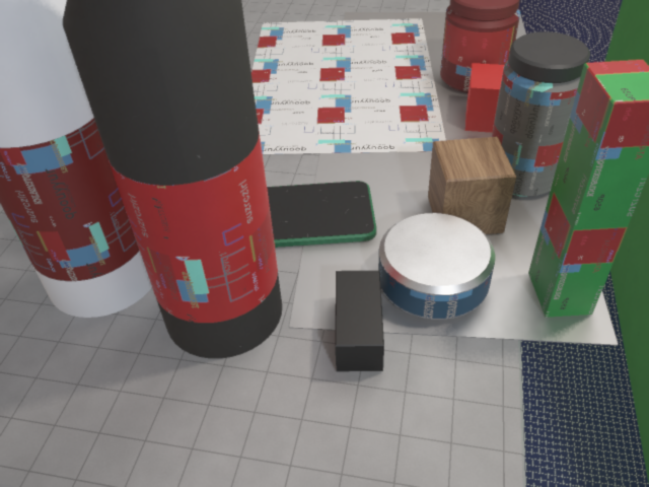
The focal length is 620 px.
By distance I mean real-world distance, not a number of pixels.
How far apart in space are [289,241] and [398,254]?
0.100 metres

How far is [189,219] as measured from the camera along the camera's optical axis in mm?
349

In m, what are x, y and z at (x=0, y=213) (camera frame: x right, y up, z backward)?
(-0.294, 0.027, -0.565)

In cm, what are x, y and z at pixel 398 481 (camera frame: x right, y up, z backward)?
(4.4, -14.1, -37.0)

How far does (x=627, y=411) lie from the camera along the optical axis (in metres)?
1.224

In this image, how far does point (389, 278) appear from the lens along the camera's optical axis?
44.9cm

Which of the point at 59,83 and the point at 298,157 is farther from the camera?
the point at 298,157

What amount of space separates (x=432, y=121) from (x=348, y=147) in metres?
0.097

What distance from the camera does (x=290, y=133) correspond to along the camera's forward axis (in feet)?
2.091

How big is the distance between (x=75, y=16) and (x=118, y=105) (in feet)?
0.140

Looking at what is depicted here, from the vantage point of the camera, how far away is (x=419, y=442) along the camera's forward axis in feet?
1.269

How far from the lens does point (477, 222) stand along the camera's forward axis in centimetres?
50.6

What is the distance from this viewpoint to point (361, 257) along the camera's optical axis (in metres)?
0.505

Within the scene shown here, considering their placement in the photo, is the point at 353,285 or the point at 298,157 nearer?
the point at 353,285

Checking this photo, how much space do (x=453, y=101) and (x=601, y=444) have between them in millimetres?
829

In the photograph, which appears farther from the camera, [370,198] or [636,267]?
[636,267]

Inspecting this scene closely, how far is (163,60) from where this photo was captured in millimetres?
284
